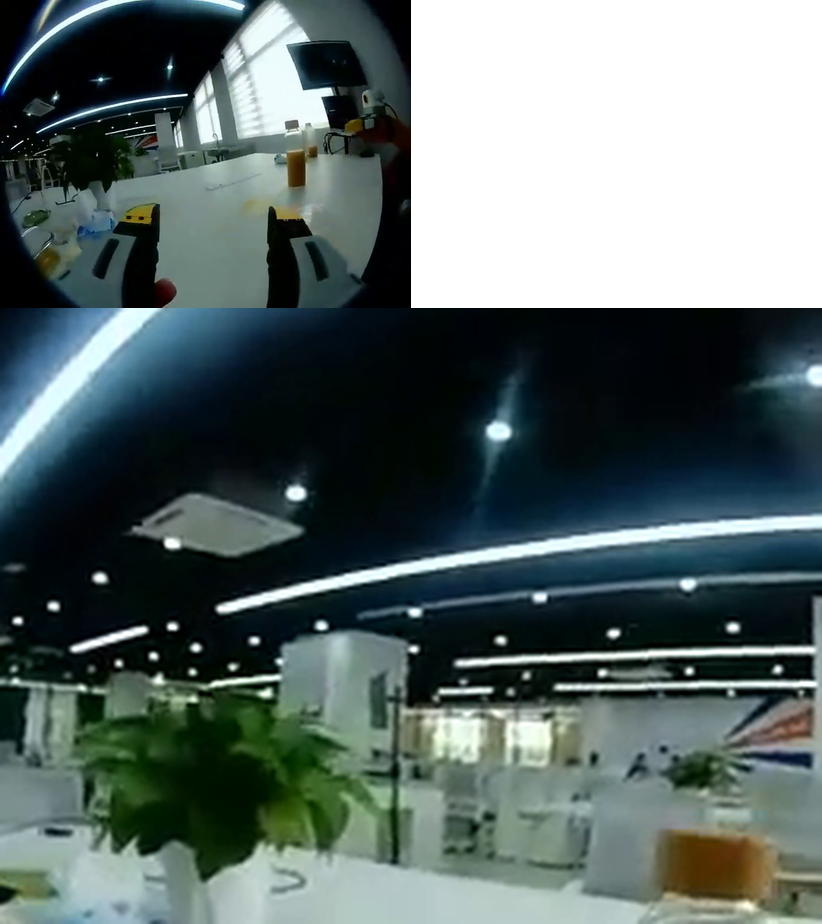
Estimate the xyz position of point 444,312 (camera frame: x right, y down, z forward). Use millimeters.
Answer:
(95, -1355, 2766)

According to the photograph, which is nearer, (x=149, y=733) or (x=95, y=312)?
(x=149, y=733)

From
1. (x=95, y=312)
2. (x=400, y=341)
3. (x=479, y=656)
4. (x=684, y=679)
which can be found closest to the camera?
(x=95, y=312)

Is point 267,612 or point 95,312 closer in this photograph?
point 95,312

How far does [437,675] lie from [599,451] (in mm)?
2472

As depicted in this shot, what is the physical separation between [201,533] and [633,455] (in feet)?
9.02

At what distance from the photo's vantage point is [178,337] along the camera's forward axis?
9.577ft

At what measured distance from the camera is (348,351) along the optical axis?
3052mm

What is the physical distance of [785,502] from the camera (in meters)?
3.73

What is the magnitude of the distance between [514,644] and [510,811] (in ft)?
4.54

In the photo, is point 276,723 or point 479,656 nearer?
point 276,723

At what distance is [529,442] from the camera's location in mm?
3660

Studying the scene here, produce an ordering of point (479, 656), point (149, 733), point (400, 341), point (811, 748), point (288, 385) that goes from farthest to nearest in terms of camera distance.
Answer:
1. point (479, 656)
2. point (811, 748)
3. point (288, 385)
4. point (400, 341)
5. point (149, 733)

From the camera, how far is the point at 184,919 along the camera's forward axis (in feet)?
2.48

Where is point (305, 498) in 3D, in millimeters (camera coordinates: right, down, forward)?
(-717, -795, 4435)

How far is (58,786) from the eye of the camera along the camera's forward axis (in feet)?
6.55

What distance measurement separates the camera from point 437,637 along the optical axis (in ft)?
18.42

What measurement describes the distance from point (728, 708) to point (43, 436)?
5039 millimetres

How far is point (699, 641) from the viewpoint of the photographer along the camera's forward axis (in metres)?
4.88

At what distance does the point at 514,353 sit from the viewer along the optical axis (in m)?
2.99

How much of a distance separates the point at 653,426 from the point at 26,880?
339.6cm

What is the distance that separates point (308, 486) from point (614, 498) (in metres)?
1.95

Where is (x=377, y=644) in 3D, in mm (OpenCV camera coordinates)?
(-270, 227, 5479)
